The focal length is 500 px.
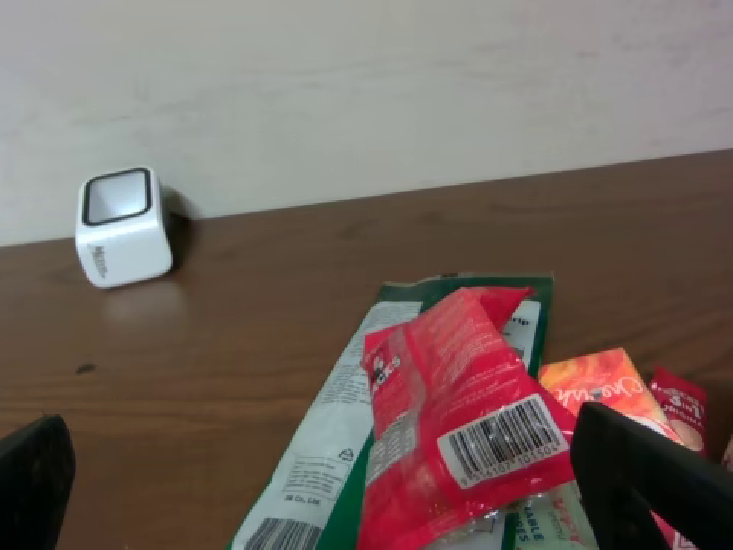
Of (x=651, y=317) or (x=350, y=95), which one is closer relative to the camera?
(x=651, y=317)

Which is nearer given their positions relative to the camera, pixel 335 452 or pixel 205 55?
pixel 335 452

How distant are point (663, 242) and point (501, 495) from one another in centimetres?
35.6

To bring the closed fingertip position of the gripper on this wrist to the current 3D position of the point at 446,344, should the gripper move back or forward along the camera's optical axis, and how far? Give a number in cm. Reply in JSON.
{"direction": "forward", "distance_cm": 14.2}

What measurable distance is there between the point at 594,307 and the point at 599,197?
20.0 cm

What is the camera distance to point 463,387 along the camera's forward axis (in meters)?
0.21

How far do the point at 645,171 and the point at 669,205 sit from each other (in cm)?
9.0

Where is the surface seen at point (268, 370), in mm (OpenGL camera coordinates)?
(-74, -71, -364)

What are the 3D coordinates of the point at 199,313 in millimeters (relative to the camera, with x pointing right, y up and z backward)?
(-151, -35, -434)

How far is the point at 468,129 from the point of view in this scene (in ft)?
1.92

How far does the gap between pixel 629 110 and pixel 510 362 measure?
1.652 feet

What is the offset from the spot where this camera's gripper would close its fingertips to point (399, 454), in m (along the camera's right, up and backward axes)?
(0.024, -0.042, -0.120)

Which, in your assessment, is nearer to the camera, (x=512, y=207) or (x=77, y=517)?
(x=77, y=517)

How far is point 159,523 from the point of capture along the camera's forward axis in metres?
0.26

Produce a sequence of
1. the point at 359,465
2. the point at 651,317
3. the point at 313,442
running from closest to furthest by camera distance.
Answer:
1. the point at 359,465
2. the point at 313,442
3. the point at 651,317

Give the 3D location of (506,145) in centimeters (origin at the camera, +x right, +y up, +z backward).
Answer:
(16.1, 15.1, -60.0)

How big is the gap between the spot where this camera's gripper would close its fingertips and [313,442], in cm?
20.1

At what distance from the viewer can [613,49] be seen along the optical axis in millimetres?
553

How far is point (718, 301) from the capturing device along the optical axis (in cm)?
38.3

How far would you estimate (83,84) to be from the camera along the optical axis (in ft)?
1.70

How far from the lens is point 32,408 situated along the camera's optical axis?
348 mm

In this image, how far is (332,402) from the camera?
30.9 cm

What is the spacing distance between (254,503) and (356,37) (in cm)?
45.5

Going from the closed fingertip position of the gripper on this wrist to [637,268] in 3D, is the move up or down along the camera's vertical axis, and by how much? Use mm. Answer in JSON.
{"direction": "up", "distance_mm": 40}

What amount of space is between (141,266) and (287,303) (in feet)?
0.55

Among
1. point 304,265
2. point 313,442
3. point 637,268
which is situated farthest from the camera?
point 304,265

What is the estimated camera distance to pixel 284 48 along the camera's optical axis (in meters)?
0.52
